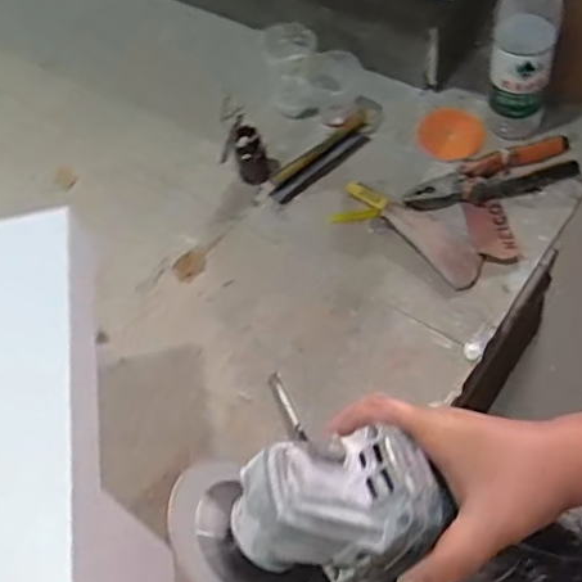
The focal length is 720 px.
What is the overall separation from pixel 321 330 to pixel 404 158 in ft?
0.800

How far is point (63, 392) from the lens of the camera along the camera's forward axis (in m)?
0.464

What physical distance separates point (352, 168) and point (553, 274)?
875 millimetres

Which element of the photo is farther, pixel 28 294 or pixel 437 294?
pixel 437 294

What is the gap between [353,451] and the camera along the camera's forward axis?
0.370 meters

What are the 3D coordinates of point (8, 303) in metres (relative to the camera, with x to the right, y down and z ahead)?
(-0.184, 0.008, 0.490)

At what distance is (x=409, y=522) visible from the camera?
338 mm

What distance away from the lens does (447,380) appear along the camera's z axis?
0.680 meters

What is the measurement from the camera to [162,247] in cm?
79.6

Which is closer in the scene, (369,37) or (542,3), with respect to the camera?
(542,3)

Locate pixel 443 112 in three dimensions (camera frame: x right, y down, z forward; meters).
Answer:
(0.183, -0.214, 0.850)

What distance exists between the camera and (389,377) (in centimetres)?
68.8

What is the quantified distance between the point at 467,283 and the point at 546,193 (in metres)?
0.153

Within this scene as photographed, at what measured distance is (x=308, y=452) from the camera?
352mm

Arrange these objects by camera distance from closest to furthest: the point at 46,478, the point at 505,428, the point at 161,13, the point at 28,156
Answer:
the point at 505,428, the point at 46,478, the point at 28,156, the point at 161,13

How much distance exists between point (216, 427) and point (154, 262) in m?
0.201

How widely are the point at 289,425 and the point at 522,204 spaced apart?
35.1 centimetres

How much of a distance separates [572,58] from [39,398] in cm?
66.8

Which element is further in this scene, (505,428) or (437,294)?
(437,294)

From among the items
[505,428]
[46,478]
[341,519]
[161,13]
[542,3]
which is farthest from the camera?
[161,13]

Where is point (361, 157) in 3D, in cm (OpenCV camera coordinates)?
(8.2, -15.4, 82.6)

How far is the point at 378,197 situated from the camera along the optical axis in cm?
79.2

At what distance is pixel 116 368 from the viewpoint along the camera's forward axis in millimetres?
731
